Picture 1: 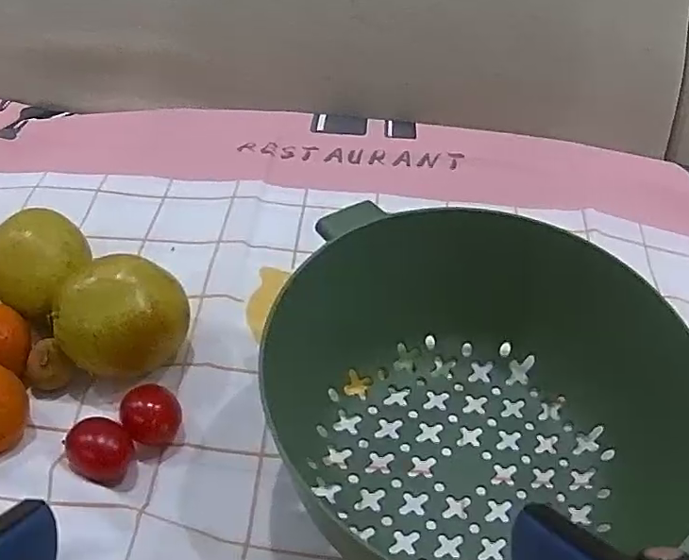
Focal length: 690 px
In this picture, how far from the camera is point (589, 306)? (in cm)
33.9
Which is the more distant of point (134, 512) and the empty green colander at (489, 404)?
empty green colander at (489, 404)
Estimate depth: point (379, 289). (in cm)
34.2
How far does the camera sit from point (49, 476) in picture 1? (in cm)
30.2
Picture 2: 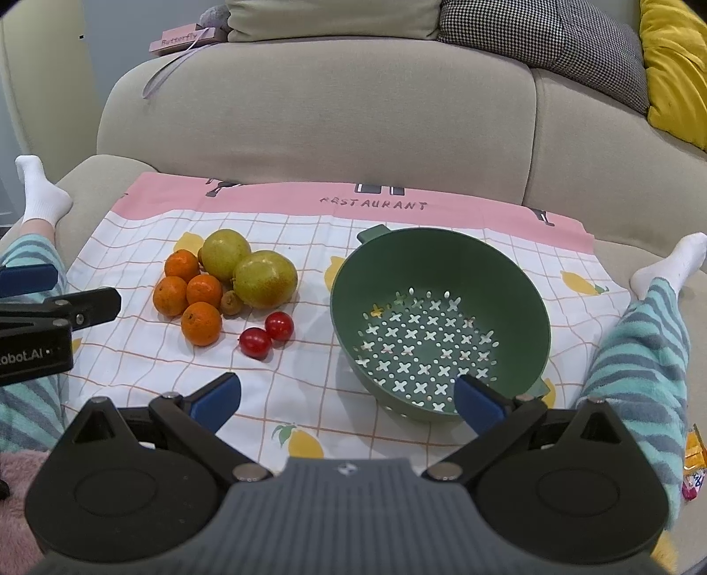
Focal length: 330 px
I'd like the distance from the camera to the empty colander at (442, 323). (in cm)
35.2
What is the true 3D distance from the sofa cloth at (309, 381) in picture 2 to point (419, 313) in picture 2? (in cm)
14.0
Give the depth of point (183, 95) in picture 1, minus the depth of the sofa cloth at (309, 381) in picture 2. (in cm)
27.9
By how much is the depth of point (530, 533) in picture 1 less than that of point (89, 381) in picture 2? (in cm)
16.0
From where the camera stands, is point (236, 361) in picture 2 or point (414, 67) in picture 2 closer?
point (236, 361) in picture 2
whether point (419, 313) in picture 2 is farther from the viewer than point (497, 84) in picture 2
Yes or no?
no
